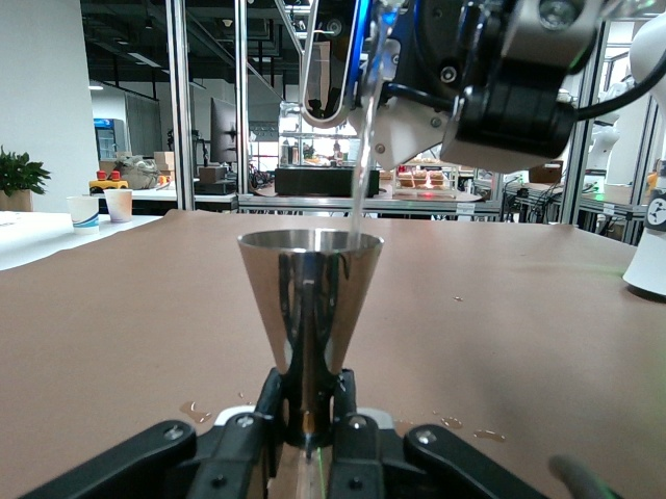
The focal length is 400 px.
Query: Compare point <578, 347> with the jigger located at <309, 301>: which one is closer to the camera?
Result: jigger located at <309, 301>
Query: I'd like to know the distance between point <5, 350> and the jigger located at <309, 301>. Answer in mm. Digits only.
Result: 401
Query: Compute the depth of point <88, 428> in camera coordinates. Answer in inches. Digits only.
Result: 10.5
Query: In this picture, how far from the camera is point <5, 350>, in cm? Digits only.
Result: 37.0
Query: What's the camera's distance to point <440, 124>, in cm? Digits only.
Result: 23.6
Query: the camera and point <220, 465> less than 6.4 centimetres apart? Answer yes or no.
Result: No
